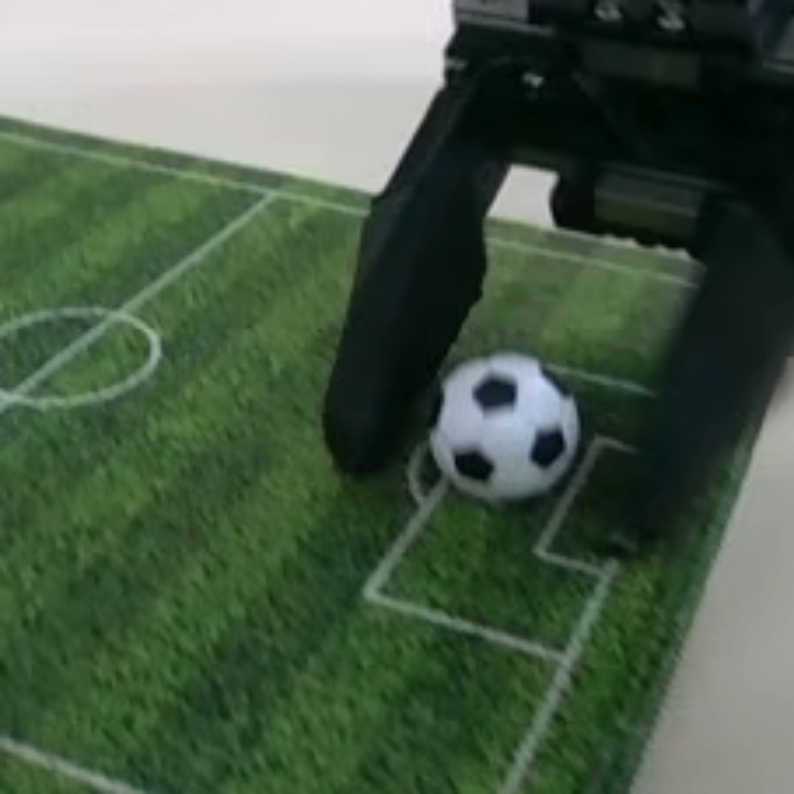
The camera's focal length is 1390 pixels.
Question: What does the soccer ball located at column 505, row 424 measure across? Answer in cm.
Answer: 2.4 centimeters

